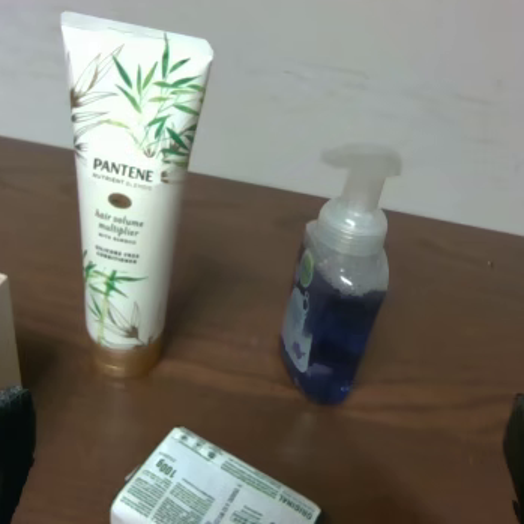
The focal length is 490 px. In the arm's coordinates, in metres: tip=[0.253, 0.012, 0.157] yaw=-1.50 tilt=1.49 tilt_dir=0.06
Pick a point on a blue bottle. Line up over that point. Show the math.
Blue bottle: at (340, 284)
Going straight down, the gripper lands: below the image
Offset right in the image ≈ 0.052 m
Offset up in the image ≈ 0.174 m
Image right, in the arm's axes = (cos(yaw), sin(yaw)) = (cos(-1.50), sin(-1.50)) = (0.071, -0.997)
Image up, in the arm's axes = (-sin(yaw), cos(yaw)) = (0.997, 0.071)
Move = offset right · image right + offset up · image up = 0.052 · (0.071, -0.997) + 0.174 · (0.997, 0.071) = (0.177, -0.039) m
Target = tip + move = (0.253, 0.012) + (0.177, -0.039) = (0.430, -0.027) m
Length of the move = √(0.177² + (-0.039)²) = 0.181 m
Already lined up (within 0.02 m)? 0.181 ≥ 0.02, so no
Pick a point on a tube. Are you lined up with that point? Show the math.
Tube: at (137, 66)
Going straight down, the gripper lands: below the image
Offset right in the image ≈ -0.067 m
Offset up in the image ≈ 0.185 m
Image right, in the arm's axes = (cos(yaw), sin(yaw)) = (cos(-1.50), sin(-1.50)) = (0.071, -0.997)
Image up, in the arm's axes = (-sin(yaw), cos(yaw)) = (0.997, 0.071)
Move = offset right · image right + offset up · image up = -0.067 · (0.071, -0.997) + 0.185 · (0.997, 0.071) = (0.180, 0.080) m
Target = tip + move = (0.253, 0.012) + (0.180, 0.080) = (0.433, 0.092) m
Length of the move = √(0.180² + 0.080²) = 0.197 m
Lined up (within 0.02 m)? 0.197 ≥ 0.02, so no
